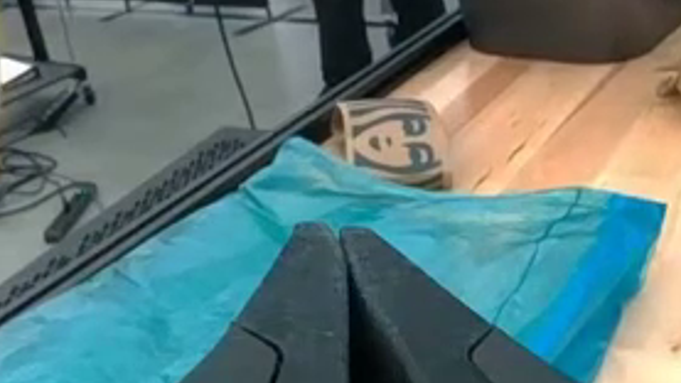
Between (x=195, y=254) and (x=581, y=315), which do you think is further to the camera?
(x=195, y=254)

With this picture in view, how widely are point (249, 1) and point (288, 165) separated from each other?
3205 mm

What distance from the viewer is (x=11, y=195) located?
2.400 metres

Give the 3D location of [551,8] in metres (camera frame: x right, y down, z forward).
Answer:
(0.161, -0.141, 0.614)

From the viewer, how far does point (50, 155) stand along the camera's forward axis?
2624 millimetres

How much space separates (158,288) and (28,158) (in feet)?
8.052

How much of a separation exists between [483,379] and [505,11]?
1.993ft

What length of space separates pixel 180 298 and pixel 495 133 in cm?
26.0

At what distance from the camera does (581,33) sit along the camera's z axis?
0.618 metres

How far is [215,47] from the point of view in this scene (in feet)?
11.007

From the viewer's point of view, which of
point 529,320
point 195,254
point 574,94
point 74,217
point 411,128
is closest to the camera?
point 529,320

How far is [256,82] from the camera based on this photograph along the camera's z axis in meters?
2.867

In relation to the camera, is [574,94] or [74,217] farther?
[74,217]

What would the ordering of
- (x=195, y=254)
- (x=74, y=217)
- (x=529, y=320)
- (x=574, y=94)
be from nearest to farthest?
(x=529, y=320) → (x=195, y=254) → (x=574, y=94) → (x=74, y=217)

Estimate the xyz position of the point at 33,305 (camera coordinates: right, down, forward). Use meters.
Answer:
(-0.144, 0.053, 0.366)

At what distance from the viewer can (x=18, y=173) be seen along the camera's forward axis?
99.90 inches

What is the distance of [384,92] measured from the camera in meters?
0.637

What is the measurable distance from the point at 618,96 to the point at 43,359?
418mm

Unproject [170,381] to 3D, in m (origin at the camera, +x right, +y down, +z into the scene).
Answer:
(-0.070, 0.077, 0.327)

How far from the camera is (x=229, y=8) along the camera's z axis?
359.4 cm

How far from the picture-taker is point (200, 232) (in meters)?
0.417

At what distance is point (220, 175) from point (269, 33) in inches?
115.61

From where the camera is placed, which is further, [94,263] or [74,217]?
[74,217]
